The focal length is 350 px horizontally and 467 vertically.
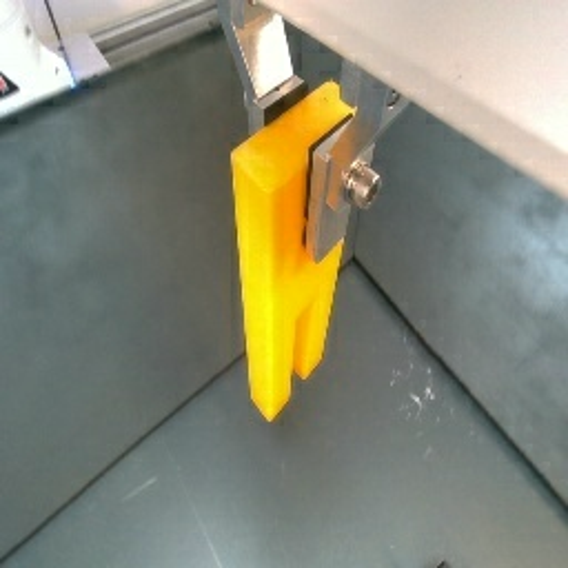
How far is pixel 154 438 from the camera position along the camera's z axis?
31.6cm

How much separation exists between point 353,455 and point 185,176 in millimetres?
241

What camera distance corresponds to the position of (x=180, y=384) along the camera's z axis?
0.321 meters

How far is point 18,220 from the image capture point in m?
0.250

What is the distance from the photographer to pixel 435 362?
0.359m

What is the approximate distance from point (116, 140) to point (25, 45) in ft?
0.632

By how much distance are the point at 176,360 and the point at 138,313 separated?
4.7 cm

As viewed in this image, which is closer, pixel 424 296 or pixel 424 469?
pixel 424 469

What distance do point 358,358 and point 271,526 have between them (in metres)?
0.147

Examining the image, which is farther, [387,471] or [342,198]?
[387,471]

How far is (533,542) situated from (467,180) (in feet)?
0.810

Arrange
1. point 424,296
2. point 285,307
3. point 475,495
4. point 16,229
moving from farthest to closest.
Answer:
point 424,296 → point 475,495 → point 16,229 → point 285,307

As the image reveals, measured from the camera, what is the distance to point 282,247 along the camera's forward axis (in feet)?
0.455

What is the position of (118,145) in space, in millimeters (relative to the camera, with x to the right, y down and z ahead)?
(-127, -85, 277)

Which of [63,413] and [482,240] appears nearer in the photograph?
[63,413]

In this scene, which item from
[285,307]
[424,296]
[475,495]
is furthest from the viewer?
[424,296]

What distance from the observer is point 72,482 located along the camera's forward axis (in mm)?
285

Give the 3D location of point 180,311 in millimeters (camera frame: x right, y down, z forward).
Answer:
(-87, 17, 314)

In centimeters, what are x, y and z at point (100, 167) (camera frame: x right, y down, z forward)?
(-13.9, -7.0, 27.2)

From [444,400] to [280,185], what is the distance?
29.8 cm

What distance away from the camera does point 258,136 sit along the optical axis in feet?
0.418

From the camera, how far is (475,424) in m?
0.331

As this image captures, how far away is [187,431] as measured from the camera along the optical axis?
320 millimetres
